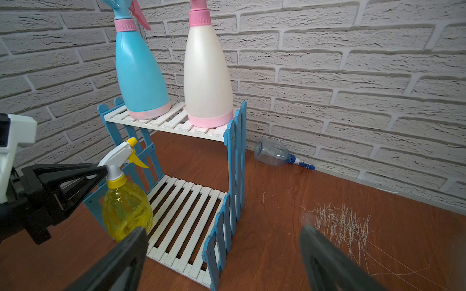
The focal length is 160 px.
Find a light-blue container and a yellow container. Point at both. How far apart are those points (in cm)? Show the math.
Light-blue container: pixel (143, 87), depth ≈ 29.7 cm
Yellow container: pixel (127, 210), depth ≈ 31.9 cm
Difference across the image ≈ 22.2 cm
Depth difference = 31.9 − 29.7 = 2.2 cm
Distance = √(difference across the image² + depth difference²) = √(22.2² + 2.2²) = 22.3 cm
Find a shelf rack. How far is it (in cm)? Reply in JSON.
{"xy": [172, 122], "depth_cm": 30.9}
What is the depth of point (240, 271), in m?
0.357
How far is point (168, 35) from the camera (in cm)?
67.5
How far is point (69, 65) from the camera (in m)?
0.560
